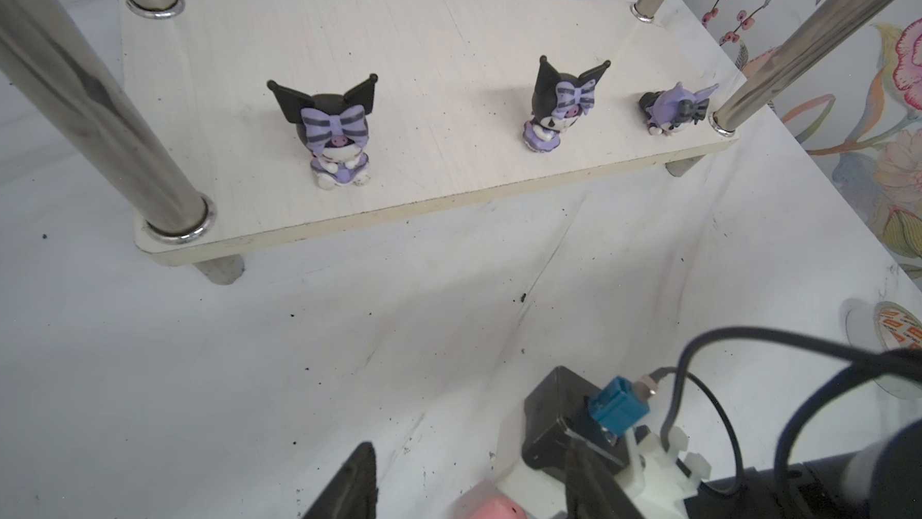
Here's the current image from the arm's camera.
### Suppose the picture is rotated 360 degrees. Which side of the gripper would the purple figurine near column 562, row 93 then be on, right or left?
right

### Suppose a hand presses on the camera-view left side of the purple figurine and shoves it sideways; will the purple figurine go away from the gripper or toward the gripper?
away from the gripper

